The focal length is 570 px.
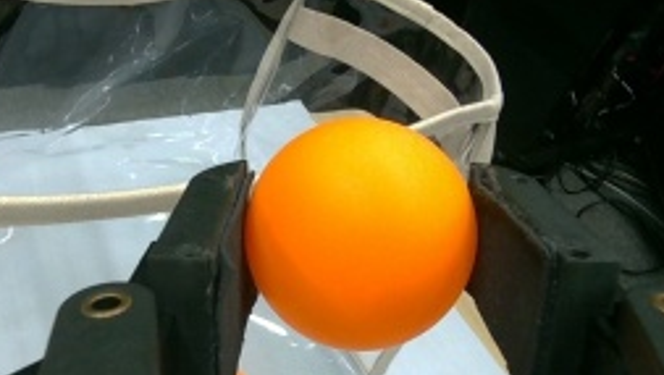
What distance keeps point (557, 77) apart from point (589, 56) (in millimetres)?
90

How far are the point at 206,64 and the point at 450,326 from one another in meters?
0.257

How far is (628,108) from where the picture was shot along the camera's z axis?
6.003 ft

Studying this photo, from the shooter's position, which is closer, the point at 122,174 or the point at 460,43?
the point at 460,43

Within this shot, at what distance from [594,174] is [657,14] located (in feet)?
1.654

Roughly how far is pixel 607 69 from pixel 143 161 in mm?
1608

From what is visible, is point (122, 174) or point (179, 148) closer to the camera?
point (122, 174)

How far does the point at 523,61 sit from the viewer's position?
1.491 metres

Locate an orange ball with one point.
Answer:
[360, 232]

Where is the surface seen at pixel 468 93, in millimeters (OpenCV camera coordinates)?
(77, -54, 326)

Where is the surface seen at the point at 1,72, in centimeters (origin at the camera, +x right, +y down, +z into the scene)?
(-16.8, -5.9, 28.1)

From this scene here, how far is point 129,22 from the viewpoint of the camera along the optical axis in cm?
27.6

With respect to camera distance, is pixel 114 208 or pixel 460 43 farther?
pixel 460 43

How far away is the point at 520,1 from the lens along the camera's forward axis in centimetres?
138.5

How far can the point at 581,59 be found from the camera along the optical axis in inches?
57.92

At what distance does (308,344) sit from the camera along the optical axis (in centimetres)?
38.4

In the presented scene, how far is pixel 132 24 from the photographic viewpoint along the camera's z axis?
10.95 inches

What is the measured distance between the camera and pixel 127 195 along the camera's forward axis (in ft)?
0.490
